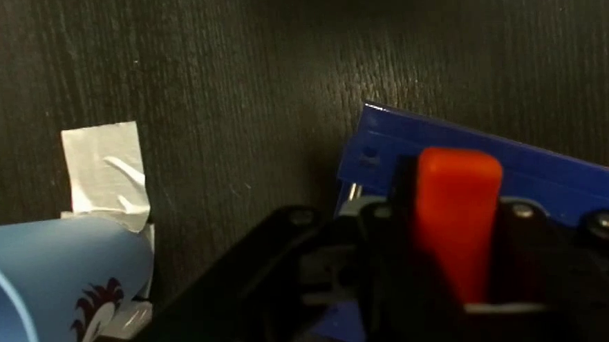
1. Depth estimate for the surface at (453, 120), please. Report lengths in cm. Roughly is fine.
about 31cm
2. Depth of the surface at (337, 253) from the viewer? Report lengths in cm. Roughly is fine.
about 12cm
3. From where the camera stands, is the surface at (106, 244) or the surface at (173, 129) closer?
the surface at (106, 244)
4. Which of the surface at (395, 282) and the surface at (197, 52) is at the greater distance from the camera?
the surface at (197, 52)
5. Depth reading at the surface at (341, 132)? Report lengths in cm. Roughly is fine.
about 32cm
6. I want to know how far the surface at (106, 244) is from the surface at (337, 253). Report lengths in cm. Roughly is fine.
about 21cm
